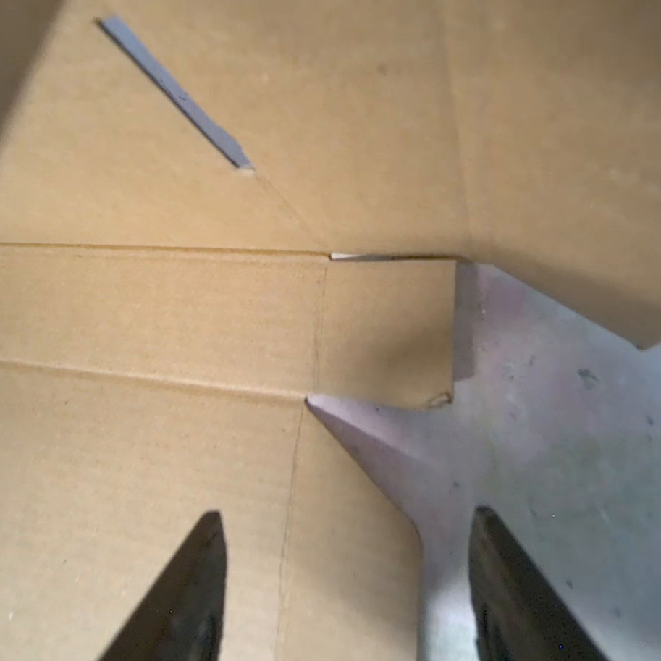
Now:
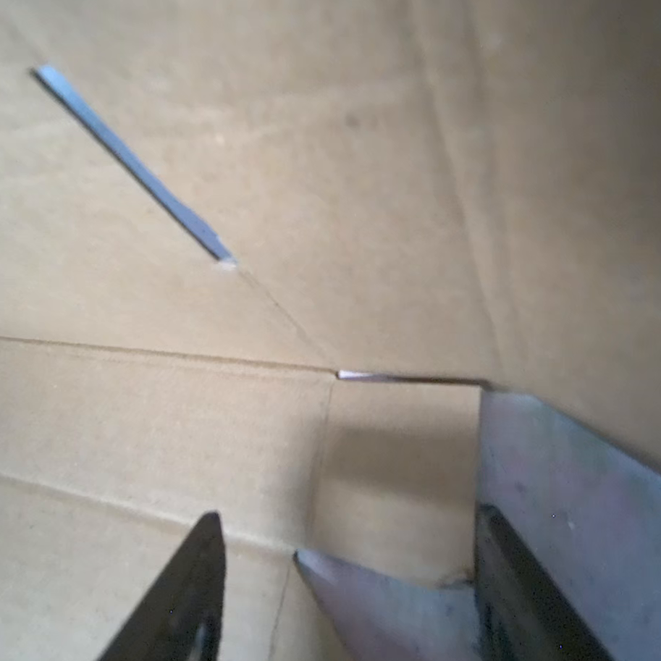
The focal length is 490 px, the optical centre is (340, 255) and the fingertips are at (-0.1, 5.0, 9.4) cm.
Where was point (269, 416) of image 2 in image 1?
[272, 295]
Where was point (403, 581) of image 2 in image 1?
[397, 407]
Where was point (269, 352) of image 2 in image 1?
[269, 241]
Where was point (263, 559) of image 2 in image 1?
[280, 404]
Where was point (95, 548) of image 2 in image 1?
[130, 412]
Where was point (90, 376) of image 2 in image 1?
[96, 273]
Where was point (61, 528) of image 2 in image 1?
[94, 400]
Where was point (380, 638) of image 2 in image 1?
[381, 444]
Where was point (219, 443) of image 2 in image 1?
[230, 320]
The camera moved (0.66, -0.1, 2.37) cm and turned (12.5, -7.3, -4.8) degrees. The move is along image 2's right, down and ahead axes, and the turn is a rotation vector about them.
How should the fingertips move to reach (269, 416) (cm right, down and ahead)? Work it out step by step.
Same point in image 1: (272, 295)
Lens distortion: small, but non-square pixels can throw off triangulation
Depth ≈ 12.5 cm
Right of the camera ≈ -1.8 cm
Down from the camera ≈ 3.8 cm
Offset = (right, down, depth) - fingertips = (-1.8, 3.8, 12.5) - (-0.1, 5.0, 9.4) = (-1.7, -1.2, 3.1) cm
Is that point where the fingertips would close? no
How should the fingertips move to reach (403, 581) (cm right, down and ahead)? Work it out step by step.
Same point in image 1: (397, 407)
Lens distortion: small, but non-square pixels can throw off triangulation
Depth ≈ 10.0 cm
Right of the camera ≈ 1.3 cm
Down from the camera ≈ 6.2 cm
Offset = (right, down, depth) - fingertips = (1.3, 6.2, 10.0) - (-0.1, 5.0, 9.4) = (1.4, 1.2, 0.6) cm
Is that point where the fingertips would close? maybe
